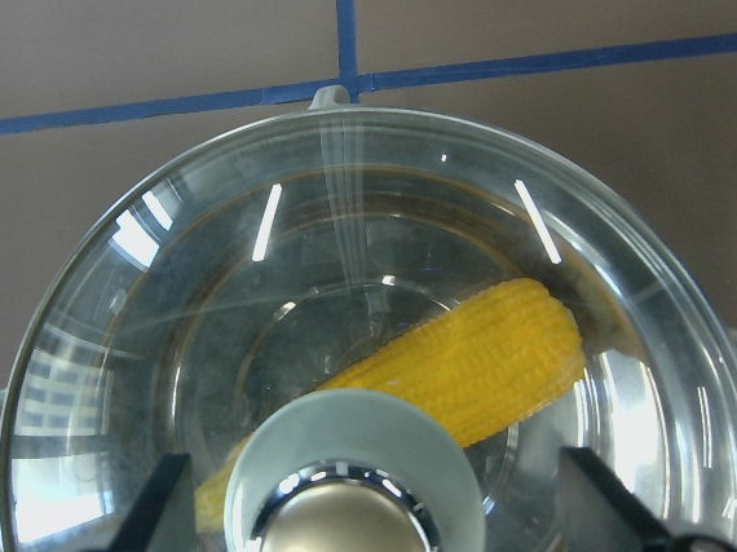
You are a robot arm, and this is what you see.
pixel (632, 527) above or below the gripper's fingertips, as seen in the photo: below
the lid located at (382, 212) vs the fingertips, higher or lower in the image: higher
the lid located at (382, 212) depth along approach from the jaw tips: 9.9 centimetres
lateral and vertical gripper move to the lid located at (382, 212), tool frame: 1.1 centimetres right, 6.2 centimetres up
